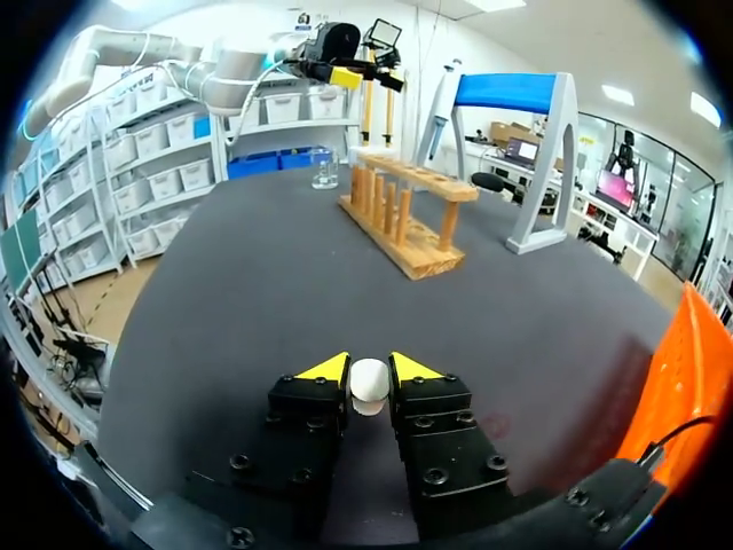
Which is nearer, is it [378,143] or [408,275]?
[408,275]

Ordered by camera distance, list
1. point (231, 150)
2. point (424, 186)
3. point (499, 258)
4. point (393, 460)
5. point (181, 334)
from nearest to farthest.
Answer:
point (393, 460) < point (181, 334) < point (424, 186) < point (499, 258) < point (231, 150)

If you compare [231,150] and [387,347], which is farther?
[231,150]

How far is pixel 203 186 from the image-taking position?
1574mm

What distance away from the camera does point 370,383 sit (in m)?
0.092

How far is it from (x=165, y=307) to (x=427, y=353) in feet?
0.821

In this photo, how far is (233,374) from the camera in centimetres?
13.6

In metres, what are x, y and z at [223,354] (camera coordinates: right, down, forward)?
(-0.110, 0.064, 0.148)

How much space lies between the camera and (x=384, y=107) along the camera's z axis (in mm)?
2151

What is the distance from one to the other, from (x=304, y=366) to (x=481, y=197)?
51.1 centimetres

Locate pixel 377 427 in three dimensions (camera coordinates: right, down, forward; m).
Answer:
(0.003, 0.090, 0.115)

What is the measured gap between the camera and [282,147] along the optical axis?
6.714ft

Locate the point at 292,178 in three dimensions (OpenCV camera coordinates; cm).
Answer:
(-21.8, -25.0, 61.3)

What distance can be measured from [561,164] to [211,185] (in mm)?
4278

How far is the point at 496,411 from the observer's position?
0.117 m

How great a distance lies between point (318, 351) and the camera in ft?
0.525

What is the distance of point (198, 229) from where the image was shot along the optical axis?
0.328 metres

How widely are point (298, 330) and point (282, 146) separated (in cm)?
238.6

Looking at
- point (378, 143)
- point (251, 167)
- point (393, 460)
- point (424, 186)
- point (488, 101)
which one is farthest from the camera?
point (378, 143)

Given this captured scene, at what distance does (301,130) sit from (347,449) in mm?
2495

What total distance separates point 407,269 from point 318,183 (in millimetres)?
348

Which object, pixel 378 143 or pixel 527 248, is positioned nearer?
pixel 527 248

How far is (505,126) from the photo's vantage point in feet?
7.971
